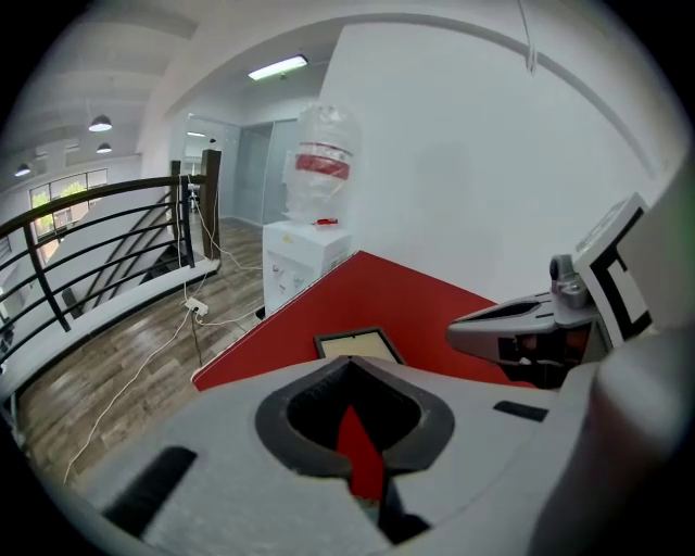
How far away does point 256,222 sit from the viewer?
3.61 meters

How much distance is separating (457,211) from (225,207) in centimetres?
505.0

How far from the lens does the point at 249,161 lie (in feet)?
10.28

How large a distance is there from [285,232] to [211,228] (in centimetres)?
149.3

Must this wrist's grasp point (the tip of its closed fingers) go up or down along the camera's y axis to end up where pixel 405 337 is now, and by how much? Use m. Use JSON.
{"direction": "down", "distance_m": 0.088}

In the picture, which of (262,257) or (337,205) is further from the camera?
(262,257)

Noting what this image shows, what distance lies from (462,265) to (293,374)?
2.745 ft

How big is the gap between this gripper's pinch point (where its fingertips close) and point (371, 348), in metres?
0.21

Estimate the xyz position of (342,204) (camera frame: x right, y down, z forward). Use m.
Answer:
(-0.022, -0.290, 0.620)

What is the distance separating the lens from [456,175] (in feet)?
1.86

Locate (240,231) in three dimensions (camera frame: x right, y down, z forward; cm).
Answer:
(-222.9, -94.5, 298.5)

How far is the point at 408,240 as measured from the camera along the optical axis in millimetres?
742

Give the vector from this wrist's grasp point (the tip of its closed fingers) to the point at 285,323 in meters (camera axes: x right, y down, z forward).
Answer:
(-0.137, 0.040, 0.207)

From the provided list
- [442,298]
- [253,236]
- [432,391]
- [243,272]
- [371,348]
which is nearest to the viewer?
[432,391]

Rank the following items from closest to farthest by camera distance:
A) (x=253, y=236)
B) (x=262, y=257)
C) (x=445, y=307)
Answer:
1. (x=445, y=307)
2. (x=262, y=257)
3. (x=253, y=236)

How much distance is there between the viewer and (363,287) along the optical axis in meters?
0.52

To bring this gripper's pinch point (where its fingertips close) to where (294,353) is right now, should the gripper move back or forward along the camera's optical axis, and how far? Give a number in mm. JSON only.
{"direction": "forward", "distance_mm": 154}

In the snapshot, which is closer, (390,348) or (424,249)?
(390,348)

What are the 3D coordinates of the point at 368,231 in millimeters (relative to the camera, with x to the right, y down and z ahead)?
(102, -227, 796)

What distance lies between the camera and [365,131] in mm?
626

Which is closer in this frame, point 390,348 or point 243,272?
point 390,348

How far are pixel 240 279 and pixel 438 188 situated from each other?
1.93 metres

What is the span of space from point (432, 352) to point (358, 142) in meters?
0.73

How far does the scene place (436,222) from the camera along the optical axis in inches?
26.34

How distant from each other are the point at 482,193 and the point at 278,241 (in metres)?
0.89

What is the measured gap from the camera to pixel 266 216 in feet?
11.31

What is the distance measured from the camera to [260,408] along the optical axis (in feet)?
0.16
